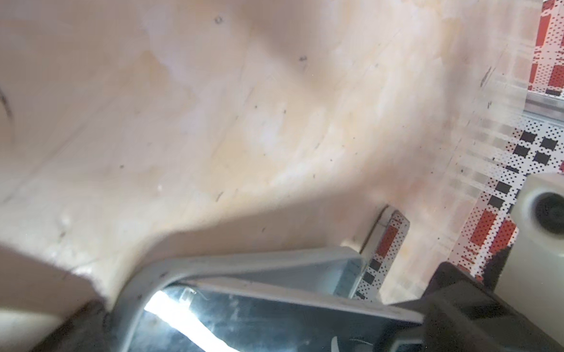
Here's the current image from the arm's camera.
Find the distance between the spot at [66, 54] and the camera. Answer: 63 mm
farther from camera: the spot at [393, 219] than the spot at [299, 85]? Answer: Yes
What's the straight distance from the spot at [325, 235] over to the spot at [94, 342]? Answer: 129 mm
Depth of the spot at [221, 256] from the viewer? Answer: 129 mm
